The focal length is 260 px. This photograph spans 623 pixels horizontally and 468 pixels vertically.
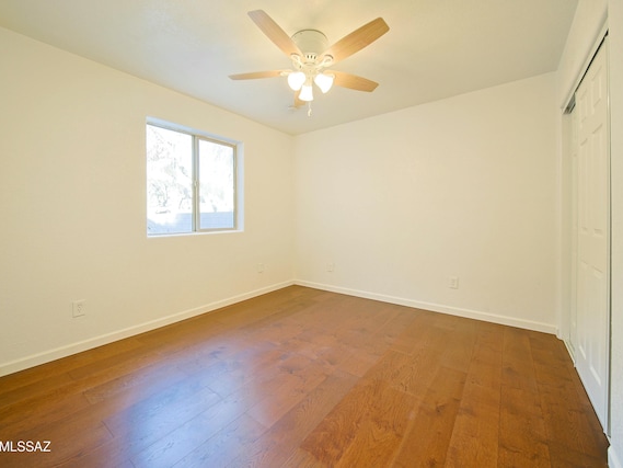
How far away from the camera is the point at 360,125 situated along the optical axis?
374 centimetres

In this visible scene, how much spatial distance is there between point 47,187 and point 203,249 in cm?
149

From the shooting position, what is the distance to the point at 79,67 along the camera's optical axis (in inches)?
86.4

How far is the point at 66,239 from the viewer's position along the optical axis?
2.15m

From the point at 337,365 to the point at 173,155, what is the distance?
287cm

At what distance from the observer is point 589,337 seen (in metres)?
1.69

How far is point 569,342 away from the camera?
2.26m

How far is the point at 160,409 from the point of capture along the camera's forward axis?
1.55 meters

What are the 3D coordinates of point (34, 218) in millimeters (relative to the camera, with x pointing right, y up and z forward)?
(-2166, 119, 1998)

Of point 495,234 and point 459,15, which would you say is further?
point 495,234

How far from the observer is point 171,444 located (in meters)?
1.30

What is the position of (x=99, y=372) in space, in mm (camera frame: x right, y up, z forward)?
(-1599, -1037, 1933)

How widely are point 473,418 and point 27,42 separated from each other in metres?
3.99

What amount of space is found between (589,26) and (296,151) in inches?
137

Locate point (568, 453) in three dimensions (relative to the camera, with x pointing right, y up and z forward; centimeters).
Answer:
(122, -104, 128)

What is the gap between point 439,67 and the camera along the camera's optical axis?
2.42 metres

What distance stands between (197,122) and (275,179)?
1435 mm

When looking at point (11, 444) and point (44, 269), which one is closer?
point (11, 444)

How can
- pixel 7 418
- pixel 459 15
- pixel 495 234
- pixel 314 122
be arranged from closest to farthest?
pixel 7 418
pixel 459 15
pixel 495 234
pixel 314 122

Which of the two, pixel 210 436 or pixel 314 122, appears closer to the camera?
pixel 210 436

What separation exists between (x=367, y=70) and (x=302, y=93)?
0.79 meters

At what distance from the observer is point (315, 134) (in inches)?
166

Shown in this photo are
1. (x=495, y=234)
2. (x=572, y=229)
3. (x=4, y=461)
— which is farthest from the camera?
(x=495, y=234)
